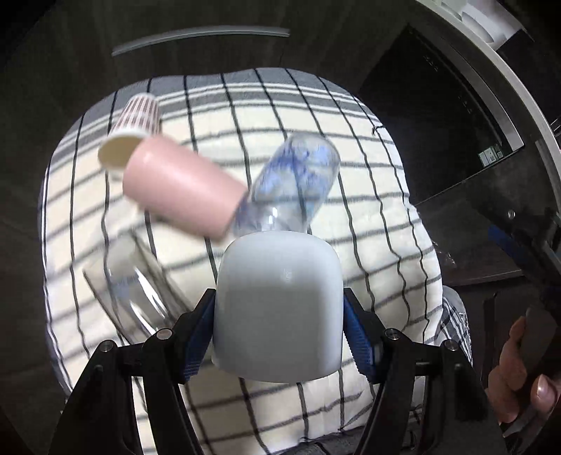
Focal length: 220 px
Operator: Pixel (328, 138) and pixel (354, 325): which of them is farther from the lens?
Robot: pixel (328, 138)
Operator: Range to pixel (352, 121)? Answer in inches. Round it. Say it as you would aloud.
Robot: twelve inches
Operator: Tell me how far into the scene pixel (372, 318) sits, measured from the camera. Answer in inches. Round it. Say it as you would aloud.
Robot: three inches
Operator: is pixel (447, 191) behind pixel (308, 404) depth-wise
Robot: yes
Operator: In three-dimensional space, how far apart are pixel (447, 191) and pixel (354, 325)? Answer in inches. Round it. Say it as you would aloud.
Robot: thirty inches
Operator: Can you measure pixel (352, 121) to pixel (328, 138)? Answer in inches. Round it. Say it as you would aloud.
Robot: three inches
